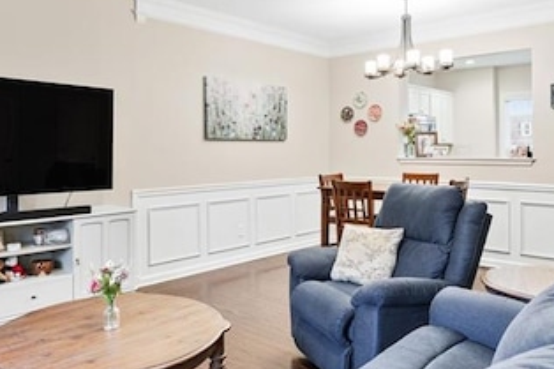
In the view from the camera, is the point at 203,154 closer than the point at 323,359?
No

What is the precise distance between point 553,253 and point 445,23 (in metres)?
2.65

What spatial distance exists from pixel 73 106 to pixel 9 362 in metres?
2.32

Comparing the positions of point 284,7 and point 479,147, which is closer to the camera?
point 284,7

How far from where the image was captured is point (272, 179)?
20.2 feet

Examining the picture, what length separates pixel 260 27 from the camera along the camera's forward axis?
227 inches

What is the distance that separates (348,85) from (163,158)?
284 centimetres

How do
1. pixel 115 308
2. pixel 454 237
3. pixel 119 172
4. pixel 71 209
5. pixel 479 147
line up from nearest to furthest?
pixel 115 308 < pixel 454 237 < pixel 71 209 < pixel 119 172 < pixel 479 147

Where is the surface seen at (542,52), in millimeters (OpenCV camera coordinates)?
(2644, -1323, 5084)

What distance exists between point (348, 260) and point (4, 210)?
2470mm

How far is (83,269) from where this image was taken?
150 inches

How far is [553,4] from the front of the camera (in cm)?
490

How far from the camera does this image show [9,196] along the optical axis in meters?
3.60

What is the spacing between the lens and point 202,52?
207 inches

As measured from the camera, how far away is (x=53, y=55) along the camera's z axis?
13.5ft

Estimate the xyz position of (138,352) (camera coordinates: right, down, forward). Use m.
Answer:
(-0.55, 0.67, 2.11)

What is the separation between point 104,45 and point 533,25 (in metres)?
4.14

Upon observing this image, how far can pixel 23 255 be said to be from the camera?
12.3 feet

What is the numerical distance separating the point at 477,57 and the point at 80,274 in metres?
4.62

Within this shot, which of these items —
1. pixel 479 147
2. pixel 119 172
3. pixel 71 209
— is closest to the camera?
pixel 71 209

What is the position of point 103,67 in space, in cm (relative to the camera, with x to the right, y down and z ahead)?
(-149, -101, 443)

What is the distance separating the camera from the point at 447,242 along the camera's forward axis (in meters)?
2.92

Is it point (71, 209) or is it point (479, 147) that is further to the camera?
point (479, 147)
